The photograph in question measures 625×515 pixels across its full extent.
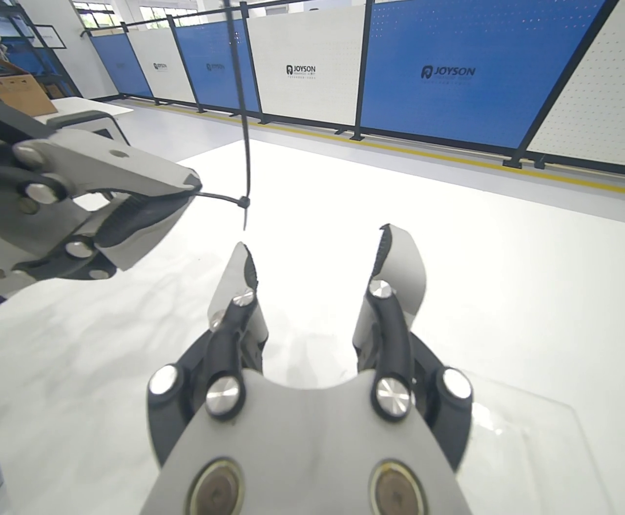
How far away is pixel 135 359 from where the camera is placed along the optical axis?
0.644 ft

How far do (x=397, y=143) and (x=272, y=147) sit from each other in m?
1.934

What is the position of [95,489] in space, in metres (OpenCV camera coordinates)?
(-0.143, 0.158, 0.137)

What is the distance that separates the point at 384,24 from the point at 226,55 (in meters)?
1.746

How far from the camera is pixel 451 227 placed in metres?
0.324

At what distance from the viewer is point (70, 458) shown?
5.82 inches

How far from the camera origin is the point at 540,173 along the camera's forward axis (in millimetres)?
1622

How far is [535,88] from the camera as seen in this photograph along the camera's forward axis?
148.8 cm

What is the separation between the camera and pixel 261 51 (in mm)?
2279

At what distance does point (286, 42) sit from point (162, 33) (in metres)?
1.787

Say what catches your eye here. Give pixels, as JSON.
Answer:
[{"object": "clear plastic sheet", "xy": [517, 413]}, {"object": "zip tie", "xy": [245, 201]}]

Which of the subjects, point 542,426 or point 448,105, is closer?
point 542,426

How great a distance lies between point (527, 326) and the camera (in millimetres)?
215

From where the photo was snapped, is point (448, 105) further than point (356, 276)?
Yes

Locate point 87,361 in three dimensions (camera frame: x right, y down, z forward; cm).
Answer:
(-20.8, 10.5, 19.5)

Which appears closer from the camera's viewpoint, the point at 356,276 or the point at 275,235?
the point at 356,276

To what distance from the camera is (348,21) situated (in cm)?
180.2

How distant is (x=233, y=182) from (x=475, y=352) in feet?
1.481
